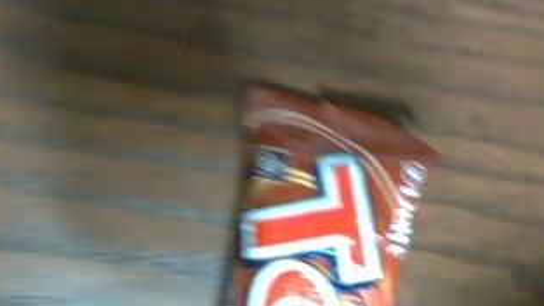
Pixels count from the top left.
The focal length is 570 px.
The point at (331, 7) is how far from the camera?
159 mm
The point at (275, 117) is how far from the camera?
151 mm
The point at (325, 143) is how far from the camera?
145 mm
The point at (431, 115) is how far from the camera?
167 mm
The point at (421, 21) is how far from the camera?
164 mm
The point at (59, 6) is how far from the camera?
145 mm
